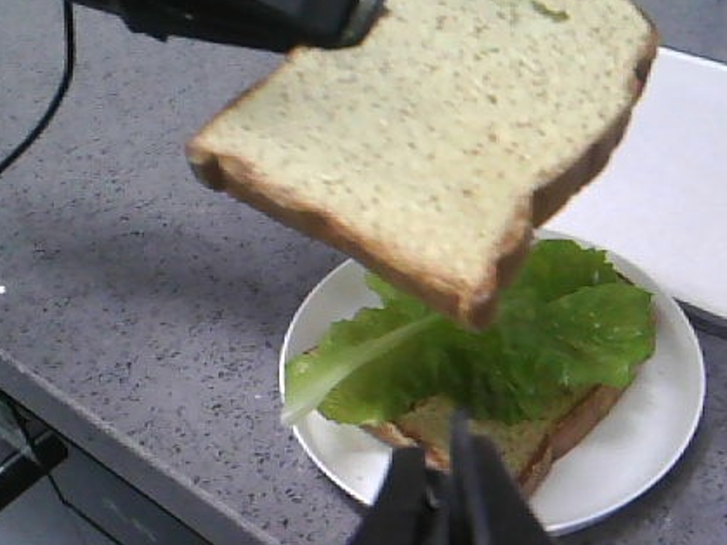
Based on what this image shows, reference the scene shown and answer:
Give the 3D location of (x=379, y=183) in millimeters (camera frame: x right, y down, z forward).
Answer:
(5, -27, 262)

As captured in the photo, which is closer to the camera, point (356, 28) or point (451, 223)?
point (451, 223)

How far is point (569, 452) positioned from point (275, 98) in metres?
0.19

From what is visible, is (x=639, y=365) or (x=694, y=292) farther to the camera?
(x=694, y=292)

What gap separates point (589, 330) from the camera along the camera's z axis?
348 mm

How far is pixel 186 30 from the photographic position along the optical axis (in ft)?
1.07

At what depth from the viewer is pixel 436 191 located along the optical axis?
26.0 cm

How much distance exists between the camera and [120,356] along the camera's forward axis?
41.8cm

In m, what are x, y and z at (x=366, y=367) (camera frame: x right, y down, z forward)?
(0.001, 0.038, 0.341)

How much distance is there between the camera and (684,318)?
0.38 metres

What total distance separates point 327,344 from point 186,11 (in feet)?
0.47

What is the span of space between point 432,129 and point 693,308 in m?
0.20

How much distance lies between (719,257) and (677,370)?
0.09 m

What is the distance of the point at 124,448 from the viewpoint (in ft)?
1.25

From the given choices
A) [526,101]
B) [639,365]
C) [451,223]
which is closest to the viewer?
[451,223]

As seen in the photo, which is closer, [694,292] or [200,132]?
[200,132]

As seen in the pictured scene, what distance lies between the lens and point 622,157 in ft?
1.65

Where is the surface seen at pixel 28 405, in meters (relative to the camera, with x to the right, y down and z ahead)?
(-0.164, 0.065, 0.439)

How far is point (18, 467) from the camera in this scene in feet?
2.10

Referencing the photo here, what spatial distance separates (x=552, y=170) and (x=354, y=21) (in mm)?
85

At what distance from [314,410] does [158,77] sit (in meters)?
0.35

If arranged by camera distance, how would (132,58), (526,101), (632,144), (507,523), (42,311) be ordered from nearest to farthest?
(507,523), (526,101), (42,311), (632,144), (132,58)

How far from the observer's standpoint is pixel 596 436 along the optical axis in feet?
1.16
